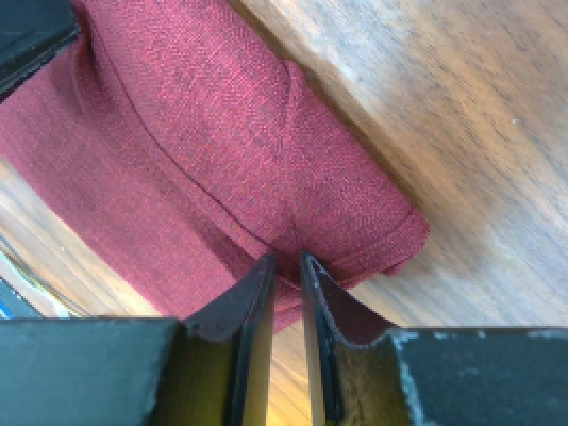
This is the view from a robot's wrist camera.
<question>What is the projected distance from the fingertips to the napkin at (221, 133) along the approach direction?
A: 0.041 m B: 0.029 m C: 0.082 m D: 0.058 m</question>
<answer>B: 0.029 m</answer>
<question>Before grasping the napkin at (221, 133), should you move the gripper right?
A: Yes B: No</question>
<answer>B: No</answer>
